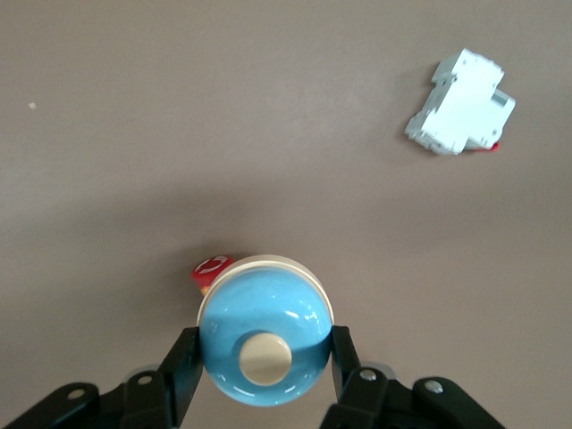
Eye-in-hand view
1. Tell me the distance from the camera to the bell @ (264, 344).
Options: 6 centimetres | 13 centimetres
13 centimetres
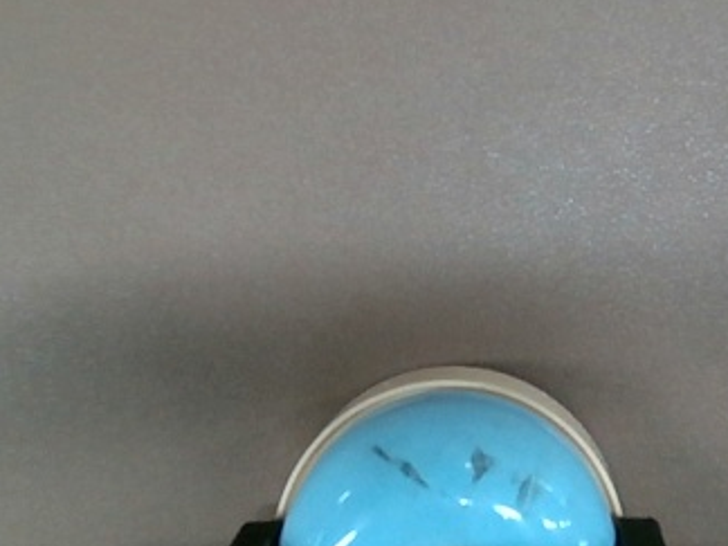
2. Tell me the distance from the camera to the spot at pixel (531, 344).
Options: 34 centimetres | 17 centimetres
17 centimetres
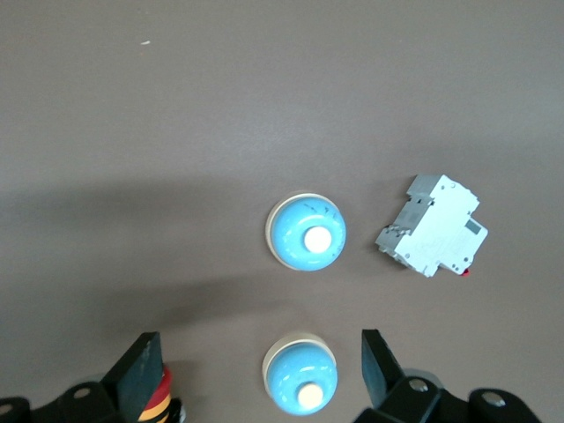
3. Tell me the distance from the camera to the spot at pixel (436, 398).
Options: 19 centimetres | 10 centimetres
10 centimetres
